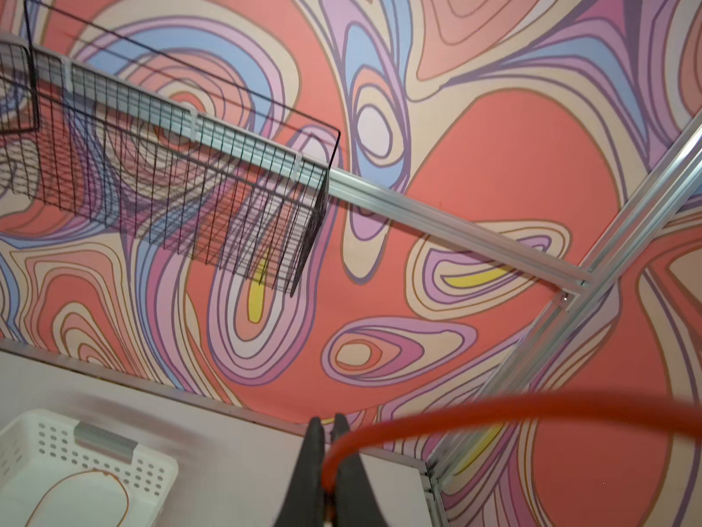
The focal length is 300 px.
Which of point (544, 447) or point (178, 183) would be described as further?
point (544, 447)

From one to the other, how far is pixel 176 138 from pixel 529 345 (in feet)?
2.06

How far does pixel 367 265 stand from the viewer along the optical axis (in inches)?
18.96

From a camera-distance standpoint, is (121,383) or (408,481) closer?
(121,383)

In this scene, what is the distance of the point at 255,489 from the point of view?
456mm

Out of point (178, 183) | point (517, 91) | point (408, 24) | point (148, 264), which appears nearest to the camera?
point (408, 24)

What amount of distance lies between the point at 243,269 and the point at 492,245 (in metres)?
0.38

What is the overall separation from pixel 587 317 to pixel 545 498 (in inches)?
9.80

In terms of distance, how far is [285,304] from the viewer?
504 millimetres

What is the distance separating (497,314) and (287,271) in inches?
14.10

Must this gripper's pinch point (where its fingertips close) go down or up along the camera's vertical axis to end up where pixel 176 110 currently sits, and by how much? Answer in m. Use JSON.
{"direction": "up", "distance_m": 0.222}

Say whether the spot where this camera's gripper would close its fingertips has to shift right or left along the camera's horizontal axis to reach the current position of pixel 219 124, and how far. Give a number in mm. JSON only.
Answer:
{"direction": "left", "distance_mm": 151}

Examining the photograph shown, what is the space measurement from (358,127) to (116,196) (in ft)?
1.23

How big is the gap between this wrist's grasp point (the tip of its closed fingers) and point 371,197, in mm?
334

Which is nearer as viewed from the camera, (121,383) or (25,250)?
(25,250)

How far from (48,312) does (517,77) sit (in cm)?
80.5

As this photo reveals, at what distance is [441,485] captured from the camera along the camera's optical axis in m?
0.63

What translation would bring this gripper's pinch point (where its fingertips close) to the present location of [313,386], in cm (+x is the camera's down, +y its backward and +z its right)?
(17.4, -47.7, -6.7)

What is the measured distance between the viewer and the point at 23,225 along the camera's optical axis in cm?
42.2

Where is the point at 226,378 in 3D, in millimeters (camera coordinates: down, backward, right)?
(210, -553, -244)

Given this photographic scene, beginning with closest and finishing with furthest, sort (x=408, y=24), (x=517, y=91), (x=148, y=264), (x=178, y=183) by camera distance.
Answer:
1. (x=408, y=24)
2. (x=517, y=91)
3. (x=178, y=183)
4. (x=148, y=264)

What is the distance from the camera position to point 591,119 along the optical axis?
1.333 feet

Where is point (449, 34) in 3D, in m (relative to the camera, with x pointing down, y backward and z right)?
(-0.258, -0.367, 0.117)

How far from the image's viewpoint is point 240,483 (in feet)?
1.49

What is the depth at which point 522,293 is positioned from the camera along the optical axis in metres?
0.50

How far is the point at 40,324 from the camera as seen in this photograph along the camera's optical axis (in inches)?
19.03

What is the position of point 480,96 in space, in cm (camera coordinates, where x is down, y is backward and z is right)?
(-19.9, -39.3, 16.2)
